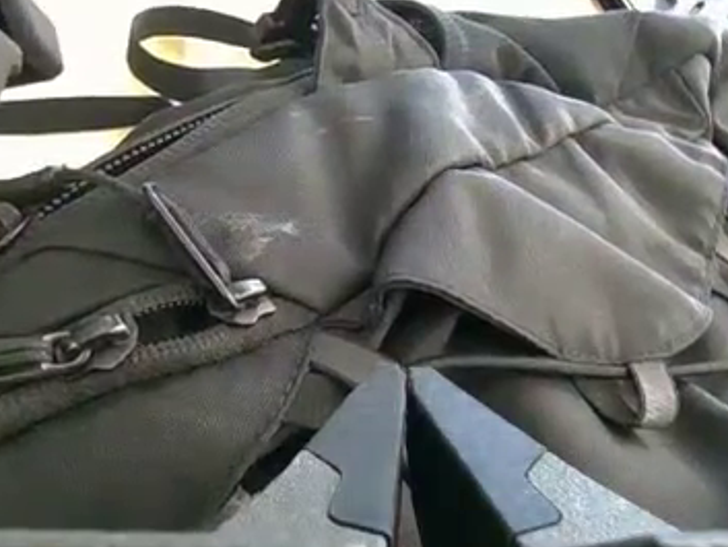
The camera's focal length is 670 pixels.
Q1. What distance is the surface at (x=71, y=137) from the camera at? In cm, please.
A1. 29 centimetres.

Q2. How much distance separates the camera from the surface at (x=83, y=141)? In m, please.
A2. 0.29 metres.

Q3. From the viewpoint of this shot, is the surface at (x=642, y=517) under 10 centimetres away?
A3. Yes.

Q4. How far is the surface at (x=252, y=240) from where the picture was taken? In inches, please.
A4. 7 inches.

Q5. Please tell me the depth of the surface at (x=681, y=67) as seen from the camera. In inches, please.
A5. 12 inches.

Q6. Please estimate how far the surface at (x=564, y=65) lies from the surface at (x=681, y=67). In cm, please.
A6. 6 centimetres.

